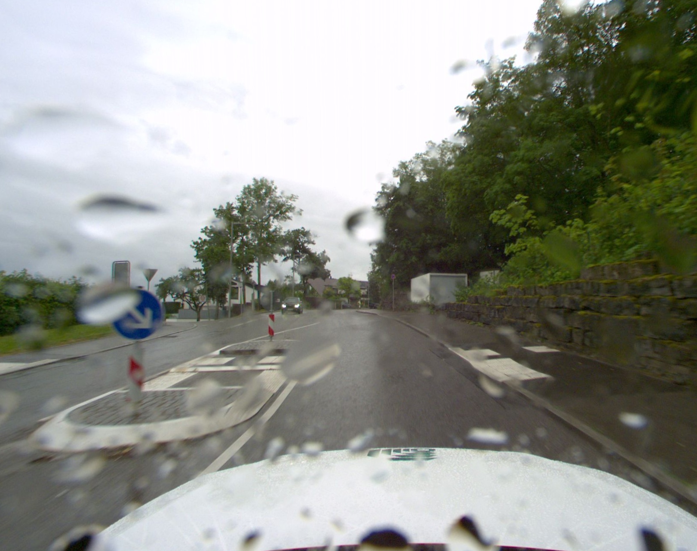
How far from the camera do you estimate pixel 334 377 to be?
24.1 ft

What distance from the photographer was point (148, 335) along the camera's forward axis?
5141 mm

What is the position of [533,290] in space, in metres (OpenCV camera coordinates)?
(5.61, 0.45, 11.98)

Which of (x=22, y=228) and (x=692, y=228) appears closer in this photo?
(x=22, y=228)

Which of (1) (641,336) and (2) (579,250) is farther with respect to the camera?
(2) (579,250)

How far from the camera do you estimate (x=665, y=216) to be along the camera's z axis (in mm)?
8553

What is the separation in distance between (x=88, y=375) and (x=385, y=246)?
1328 inches

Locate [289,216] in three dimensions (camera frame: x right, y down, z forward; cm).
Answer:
(-661, -674, 4991)

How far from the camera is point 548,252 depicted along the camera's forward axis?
1255 centimetres

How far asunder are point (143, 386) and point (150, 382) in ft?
1.98

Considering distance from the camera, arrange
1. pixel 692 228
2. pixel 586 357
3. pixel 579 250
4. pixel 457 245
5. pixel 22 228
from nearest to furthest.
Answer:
pixel 22 228 < pixel 692 228 < pixel 586 357 < pixel 579 250 < pixel 457 245

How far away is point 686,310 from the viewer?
235 inches

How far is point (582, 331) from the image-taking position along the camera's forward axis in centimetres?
860

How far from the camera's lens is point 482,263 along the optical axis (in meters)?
36.0

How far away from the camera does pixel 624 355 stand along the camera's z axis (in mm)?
7211

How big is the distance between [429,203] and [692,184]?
98.0 ft

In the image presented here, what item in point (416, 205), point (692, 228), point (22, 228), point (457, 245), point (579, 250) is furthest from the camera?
point (416, 205)

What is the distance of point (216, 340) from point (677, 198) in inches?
331

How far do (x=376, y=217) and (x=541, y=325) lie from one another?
3118cm

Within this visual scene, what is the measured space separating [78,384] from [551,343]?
29.9 ft

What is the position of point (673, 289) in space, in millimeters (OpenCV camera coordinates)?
(5488, 232, 6440)

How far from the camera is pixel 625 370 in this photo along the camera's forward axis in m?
6.27

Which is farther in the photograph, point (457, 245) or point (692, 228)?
point (457, 245)
